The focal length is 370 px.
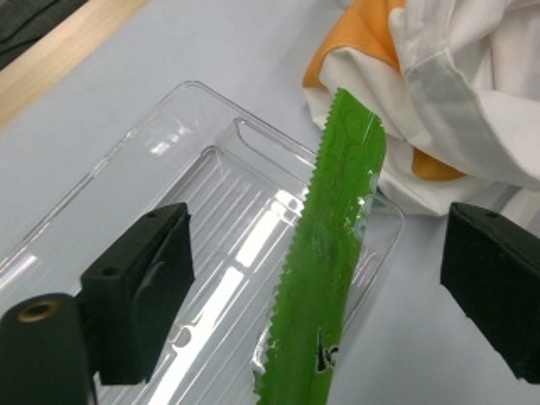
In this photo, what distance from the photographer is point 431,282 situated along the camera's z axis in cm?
25.9

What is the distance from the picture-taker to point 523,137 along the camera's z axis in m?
0.244

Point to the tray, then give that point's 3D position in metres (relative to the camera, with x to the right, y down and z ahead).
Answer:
[134,169], at (-0.106, -0.026, 0.291)

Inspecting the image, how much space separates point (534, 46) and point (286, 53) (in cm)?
22.2

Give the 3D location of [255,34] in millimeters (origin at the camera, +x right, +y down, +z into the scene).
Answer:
(-13, -157, 341)

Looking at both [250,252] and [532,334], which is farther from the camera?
[250,252]

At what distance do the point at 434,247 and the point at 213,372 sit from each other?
0.589 ft

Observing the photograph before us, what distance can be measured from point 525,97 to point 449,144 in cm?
14.4

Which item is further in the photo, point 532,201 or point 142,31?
point 142,31

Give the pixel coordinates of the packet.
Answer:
(338, 253)

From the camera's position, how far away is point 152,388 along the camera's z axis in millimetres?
236

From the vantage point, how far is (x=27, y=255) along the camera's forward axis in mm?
267

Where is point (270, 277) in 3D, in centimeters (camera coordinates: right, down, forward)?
(0.1, 5.3, 26.1)

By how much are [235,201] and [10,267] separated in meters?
0.165

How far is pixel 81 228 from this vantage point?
0.274 metres

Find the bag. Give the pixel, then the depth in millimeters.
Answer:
[515,83], 301 millimeters

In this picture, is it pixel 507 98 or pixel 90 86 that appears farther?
pixel 90 86

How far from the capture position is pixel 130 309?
65 mm

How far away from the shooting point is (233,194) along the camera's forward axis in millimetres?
283

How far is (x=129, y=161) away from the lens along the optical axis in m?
0.293
